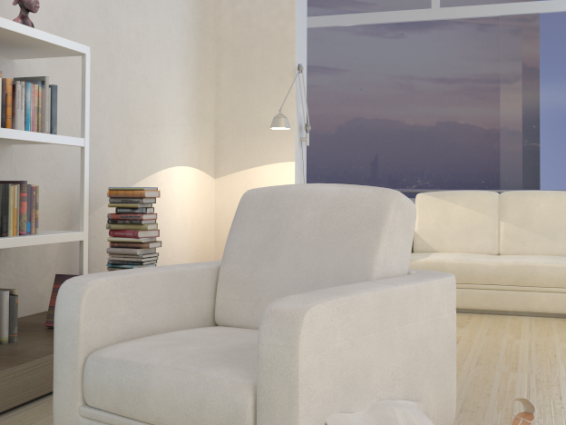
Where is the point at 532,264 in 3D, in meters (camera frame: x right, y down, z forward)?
(1.69, 0.35, 5.54)

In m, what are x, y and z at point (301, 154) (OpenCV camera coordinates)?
(0.16, -0.49, 6.80)

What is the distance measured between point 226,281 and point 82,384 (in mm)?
610

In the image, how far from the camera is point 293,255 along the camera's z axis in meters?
2.59

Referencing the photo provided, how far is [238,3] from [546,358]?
13.0 feet

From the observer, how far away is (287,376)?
6.15 feet

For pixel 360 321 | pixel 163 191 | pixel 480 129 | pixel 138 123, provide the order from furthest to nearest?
pixel 480 129, pixel 163 191, pixel 138 123, pixel 360 321

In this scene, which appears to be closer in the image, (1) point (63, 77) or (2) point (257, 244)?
(2) point (257, 244)

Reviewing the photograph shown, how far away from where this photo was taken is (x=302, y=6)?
677cm

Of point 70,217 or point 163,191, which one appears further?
point 163,191

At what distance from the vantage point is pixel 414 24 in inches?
567

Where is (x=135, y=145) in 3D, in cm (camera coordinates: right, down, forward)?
(-101, -45, 544)

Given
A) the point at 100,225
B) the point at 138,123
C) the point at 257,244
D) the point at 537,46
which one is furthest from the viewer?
the point at 537,46

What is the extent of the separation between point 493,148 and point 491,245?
9380 millimetres

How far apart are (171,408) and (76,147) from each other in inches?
116

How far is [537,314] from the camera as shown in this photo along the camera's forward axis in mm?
5565

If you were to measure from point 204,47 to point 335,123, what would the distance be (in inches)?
293

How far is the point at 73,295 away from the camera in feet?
7.74

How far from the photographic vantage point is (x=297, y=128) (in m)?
6.68

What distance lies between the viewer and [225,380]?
2014mm

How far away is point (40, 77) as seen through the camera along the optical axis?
375 cm

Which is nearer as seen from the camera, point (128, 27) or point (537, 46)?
point (128, 27)

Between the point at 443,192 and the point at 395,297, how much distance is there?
4.31m
